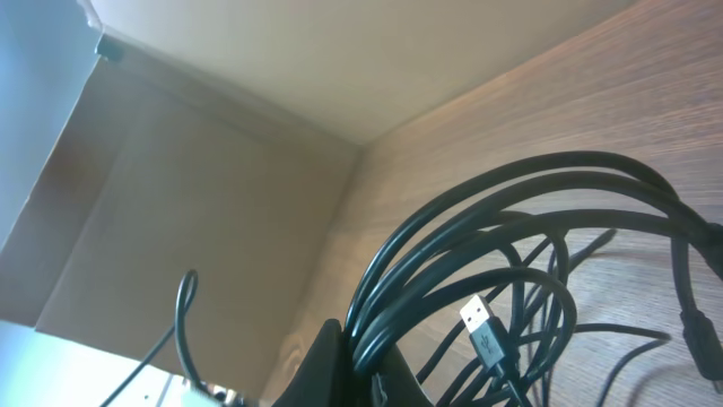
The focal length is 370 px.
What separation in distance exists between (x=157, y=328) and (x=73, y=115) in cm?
59.2

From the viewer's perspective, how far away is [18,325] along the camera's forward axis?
35.08 inches

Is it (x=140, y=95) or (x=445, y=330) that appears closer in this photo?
(x=445, y=330)

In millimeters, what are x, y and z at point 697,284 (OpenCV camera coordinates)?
(207, 49, 221)

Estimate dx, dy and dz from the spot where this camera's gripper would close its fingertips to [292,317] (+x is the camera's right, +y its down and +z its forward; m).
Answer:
(-0.188, 0.292, 0.954)

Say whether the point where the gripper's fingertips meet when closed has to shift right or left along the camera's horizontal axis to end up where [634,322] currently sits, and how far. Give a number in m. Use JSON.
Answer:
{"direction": "right", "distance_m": 0.186}

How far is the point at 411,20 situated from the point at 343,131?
1.771 ft

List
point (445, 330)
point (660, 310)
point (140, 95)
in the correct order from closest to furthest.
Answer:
point (660, 310) < point (445, 330) < point (140, 95)

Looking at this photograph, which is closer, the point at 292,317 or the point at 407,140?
the point at 407,140

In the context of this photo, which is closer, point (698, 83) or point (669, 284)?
point (669, 284)

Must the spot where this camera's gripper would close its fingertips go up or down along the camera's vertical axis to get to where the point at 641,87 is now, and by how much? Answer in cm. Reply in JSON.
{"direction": "up", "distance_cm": 13.4}

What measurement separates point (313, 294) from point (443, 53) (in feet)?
2.158

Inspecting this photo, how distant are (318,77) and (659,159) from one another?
657 mm

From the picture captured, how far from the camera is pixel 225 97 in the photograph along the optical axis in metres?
1.029

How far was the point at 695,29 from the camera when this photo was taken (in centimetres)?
28.9

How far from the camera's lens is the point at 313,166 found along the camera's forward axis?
108.7 cm

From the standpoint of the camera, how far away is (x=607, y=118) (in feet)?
1.087

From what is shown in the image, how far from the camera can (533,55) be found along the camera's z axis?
47.7cm

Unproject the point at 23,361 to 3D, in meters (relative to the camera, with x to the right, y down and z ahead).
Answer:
(-1.771, 0.837, 1.925)

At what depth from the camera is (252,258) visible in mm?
1032

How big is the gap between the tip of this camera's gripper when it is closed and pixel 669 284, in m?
0.245

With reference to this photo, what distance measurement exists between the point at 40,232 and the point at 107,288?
210 mm

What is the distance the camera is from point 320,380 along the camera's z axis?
0.062 m

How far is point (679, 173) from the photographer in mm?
256

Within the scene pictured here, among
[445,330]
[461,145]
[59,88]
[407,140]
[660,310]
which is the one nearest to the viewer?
[660,310]

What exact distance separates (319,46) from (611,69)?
1.577 ft

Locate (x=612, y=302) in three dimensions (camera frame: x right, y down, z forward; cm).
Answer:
(18.4, 7.2, 26.1)
